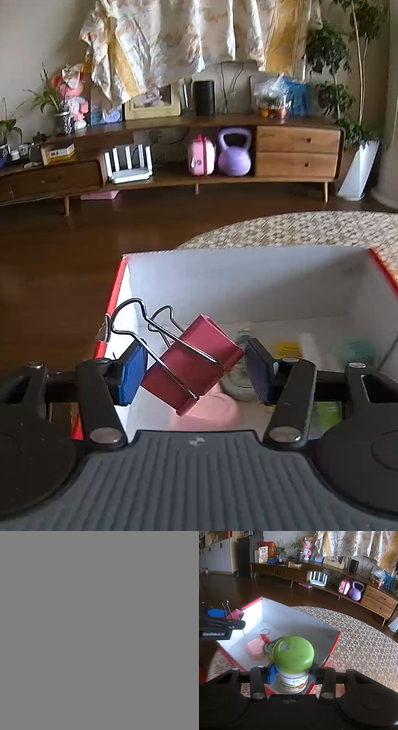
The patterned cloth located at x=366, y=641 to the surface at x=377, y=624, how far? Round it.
1.30 metres.
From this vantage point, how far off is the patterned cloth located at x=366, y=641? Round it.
0.40 metres.
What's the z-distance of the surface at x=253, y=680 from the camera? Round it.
0.07 metres.
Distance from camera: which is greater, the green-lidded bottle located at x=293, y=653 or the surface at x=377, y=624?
The surface at x=377, y=624.
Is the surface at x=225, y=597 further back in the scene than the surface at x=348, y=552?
Yes.
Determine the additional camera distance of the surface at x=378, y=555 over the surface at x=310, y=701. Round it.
0.90 metres.
